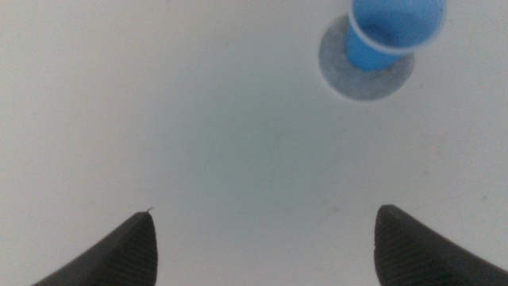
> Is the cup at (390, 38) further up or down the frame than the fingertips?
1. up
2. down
1
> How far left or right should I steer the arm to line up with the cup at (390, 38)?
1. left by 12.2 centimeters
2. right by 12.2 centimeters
2
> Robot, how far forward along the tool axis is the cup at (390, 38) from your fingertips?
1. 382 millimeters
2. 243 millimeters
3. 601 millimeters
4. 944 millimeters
2
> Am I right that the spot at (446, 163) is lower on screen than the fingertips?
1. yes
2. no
2
